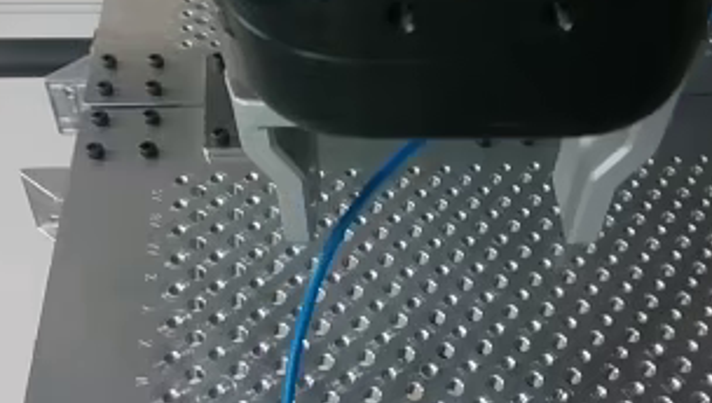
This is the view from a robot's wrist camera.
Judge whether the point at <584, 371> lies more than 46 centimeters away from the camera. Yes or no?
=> No.
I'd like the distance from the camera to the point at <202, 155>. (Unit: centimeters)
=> 43.7 centimeters.
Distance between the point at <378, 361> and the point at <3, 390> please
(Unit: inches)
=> 6.8 inches.
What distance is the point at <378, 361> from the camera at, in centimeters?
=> 34.5 centimeters.
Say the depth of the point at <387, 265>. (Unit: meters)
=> 0.391 meters.
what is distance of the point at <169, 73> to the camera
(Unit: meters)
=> 0.490 meters.
